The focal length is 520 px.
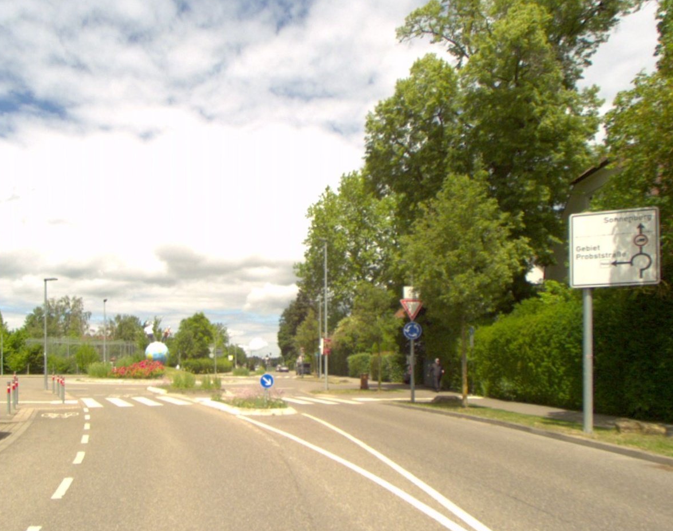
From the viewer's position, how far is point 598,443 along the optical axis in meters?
10.3

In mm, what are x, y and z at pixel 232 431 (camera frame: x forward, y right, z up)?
(11160, -2378, -3706)

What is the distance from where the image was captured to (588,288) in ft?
38.3

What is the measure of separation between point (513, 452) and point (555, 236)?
1919cm

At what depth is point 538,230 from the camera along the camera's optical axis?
27462 mm

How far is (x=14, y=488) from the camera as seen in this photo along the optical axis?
589 cm

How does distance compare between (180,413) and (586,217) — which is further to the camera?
(180,413)

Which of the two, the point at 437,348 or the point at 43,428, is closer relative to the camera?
the point at 43,428

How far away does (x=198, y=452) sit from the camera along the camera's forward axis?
8.61m

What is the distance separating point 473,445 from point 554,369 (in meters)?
9.92

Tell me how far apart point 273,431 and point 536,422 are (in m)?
7.02

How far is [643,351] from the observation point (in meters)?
14.7

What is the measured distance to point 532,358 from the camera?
2022 cm

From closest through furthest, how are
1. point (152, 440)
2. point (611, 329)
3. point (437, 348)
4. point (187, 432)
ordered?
point (152, 440), point (187, 432), point (611, 329), point (437, 348)

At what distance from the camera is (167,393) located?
22.1 m

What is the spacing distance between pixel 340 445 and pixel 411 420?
4.97m

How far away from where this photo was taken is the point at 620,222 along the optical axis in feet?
38.9

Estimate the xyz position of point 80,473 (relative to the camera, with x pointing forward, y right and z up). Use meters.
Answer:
(6.84, -3.81, -3.03)

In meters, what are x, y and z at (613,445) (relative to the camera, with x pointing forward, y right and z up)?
(9.65, 4.72, -3.20)

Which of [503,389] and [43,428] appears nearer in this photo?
[43,428]

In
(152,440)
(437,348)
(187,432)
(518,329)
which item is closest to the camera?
(152,440)

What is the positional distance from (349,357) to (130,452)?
1850 inches

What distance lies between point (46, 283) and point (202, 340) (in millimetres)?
52348
